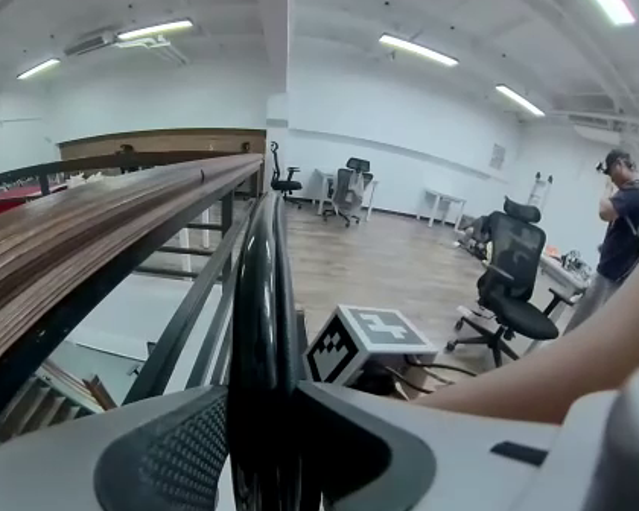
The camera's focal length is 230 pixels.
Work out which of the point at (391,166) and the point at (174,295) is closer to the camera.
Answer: The point at (174,295)
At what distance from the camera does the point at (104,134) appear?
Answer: 3.30 m
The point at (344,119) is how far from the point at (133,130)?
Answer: 4.29 m
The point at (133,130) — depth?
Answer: 3.46 m
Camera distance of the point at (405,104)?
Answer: 4.19 m
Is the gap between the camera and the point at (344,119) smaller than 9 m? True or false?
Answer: True
